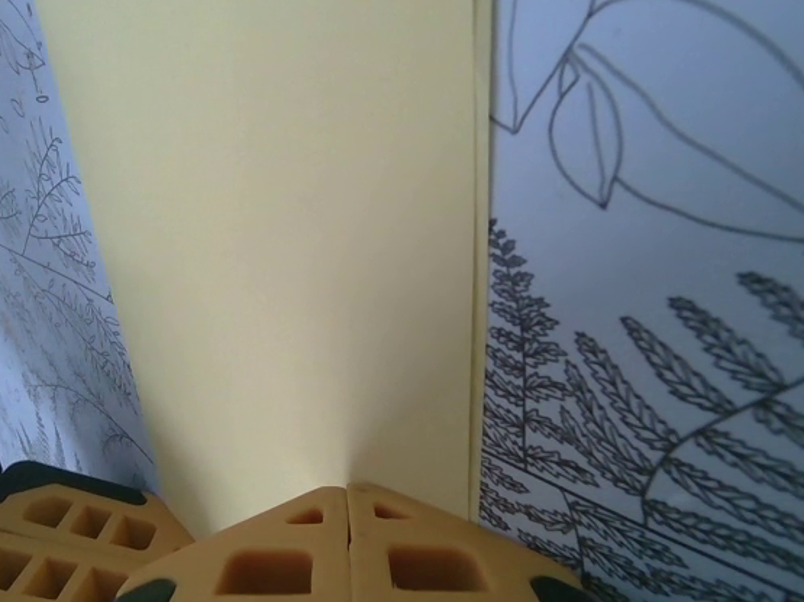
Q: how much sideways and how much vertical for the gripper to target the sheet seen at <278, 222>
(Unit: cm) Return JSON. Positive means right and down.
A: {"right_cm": -1.1, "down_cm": -4.6}
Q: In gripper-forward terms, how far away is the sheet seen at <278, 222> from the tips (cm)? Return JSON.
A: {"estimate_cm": 1.2}
